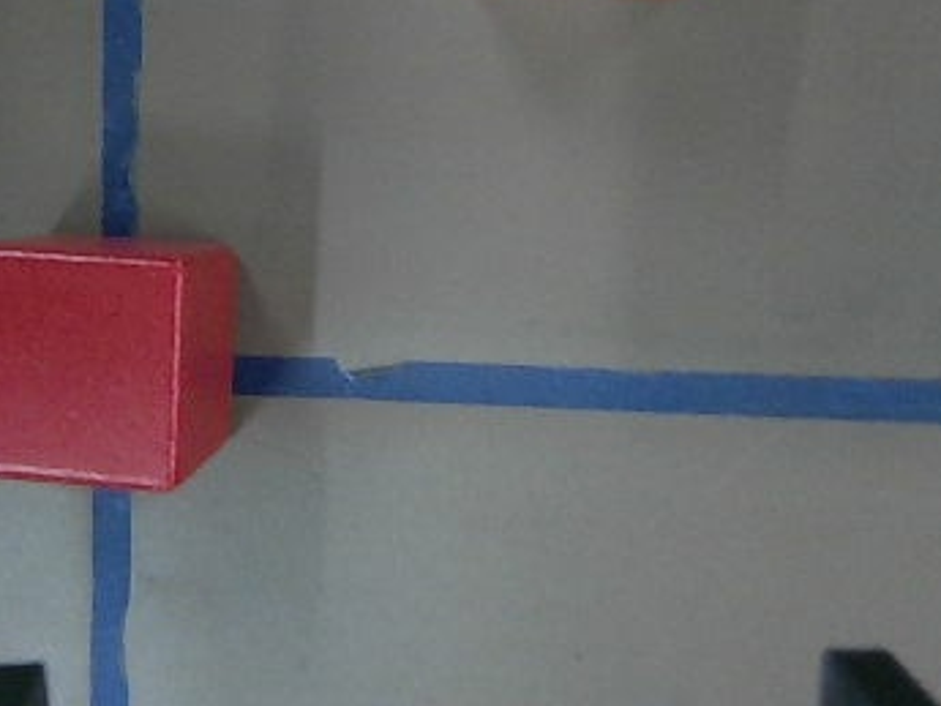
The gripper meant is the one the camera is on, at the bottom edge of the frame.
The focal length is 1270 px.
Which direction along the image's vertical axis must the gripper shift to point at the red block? up
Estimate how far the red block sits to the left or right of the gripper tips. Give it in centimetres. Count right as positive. -6
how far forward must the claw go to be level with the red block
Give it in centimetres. 11
